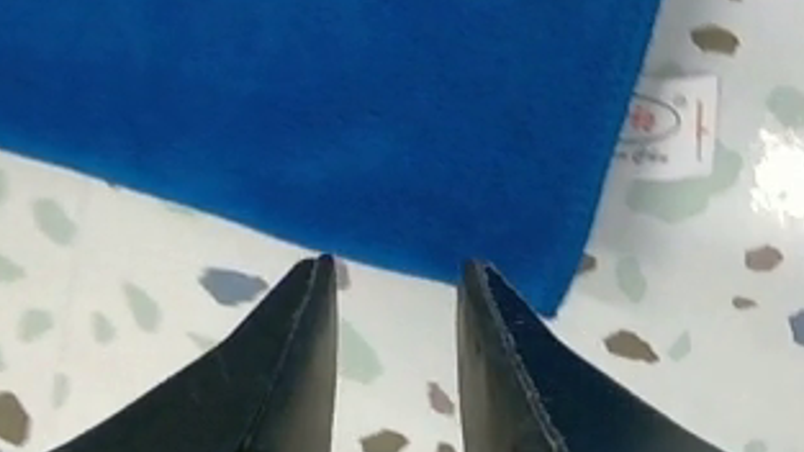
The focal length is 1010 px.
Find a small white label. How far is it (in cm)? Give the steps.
Location: (666, 145)
Edge pixels: (667, 78), (667, 178)
Size in pixels = 178 - 78 = 100 px
Real size ~ 2.4 cm
Depth = focal length * real size / size in pixels = 1010 * 2.4 / 100 = 24.2 cm
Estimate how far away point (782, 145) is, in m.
0.230
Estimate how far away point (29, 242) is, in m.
0.295
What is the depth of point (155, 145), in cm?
26.5
